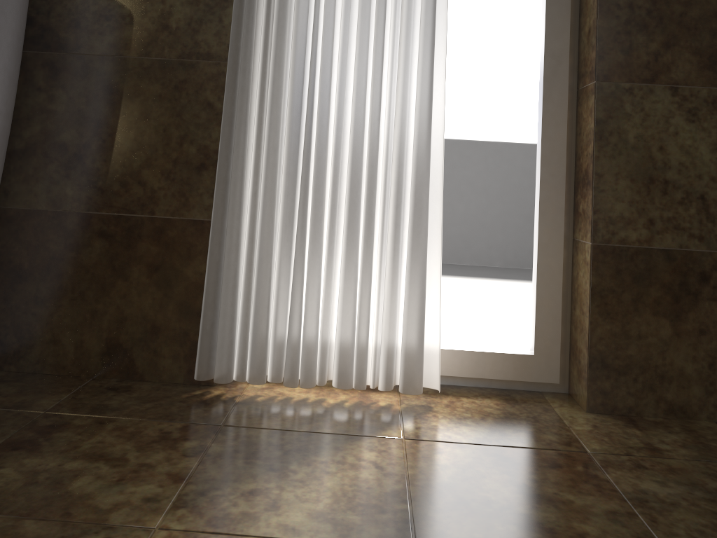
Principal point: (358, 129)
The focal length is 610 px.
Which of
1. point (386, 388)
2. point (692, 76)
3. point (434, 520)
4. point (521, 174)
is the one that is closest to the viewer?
point (434, 520)

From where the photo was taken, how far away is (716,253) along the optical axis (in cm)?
131

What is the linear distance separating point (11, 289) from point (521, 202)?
10.2ft

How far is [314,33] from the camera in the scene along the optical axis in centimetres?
132

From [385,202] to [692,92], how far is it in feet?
2.37

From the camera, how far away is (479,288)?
9.70ft

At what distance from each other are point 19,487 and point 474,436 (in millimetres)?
749

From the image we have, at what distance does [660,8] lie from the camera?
1356 mm

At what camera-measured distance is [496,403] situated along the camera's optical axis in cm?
131

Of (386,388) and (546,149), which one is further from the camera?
(546,149)

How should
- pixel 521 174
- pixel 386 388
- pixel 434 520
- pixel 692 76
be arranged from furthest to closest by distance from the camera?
pixel 521 174, pixel 692 76, pixel 386 388, pixel 434 520

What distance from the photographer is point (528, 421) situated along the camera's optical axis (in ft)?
4.00

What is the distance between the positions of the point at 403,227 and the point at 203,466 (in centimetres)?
60

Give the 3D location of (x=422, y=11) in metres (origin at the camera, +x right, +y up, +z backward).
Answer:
(0.14, 0.26, -1.33)

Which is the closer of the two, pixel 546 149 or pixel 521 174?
pixel 546 149

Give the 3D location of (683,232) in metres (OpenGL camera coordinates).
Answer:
(0.70, -0.22, -1.31)

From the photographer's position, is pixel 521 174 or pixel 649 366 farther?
pixel 521 174

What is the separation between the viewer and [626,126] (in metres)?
1.34

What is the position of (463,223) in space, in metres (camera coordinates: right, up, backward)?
(0.67, -0.60, -3.87)

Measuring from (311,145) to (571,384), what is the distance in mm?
810

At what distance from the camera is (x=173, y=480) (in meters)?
0.91

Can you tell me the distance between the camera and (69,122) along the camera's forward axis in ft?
4.50

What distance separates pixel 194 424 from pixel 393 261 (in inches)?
19.2
